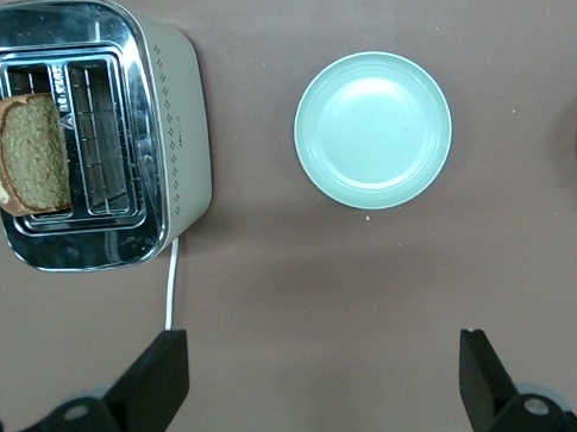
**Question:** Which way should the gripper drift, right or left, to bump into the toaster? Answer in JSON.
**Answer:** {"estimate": "left"}

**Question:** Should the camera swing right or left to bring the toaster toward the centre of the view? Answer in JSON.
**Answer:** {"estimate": "left"}

